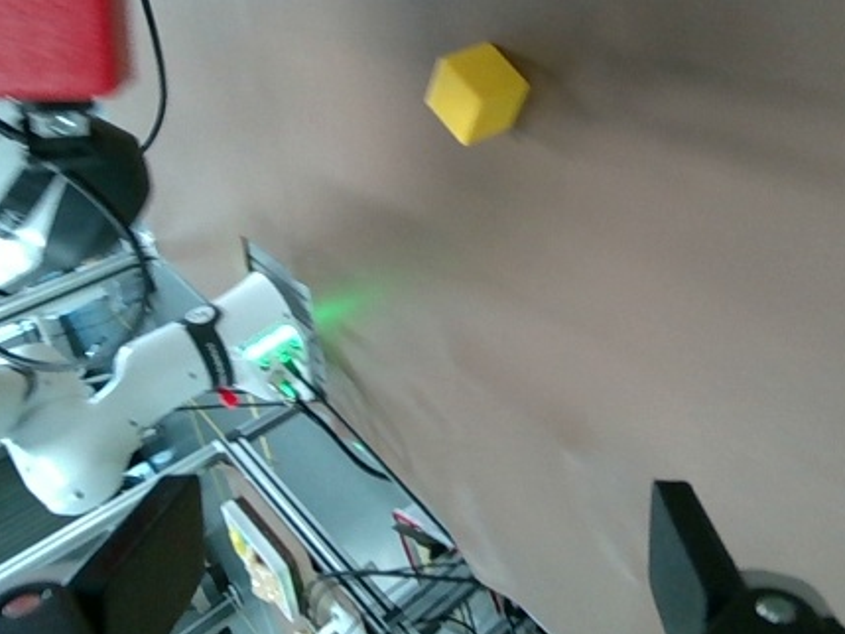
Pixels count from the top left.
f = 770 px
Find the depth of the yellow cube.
approximately 0.533 metres
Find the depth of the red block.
approximately 0.219 metres
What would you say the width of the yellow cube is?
approximately 0.069 metres
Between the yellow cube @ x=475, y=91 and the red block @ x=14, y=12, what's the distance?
approximately 0.341 metres
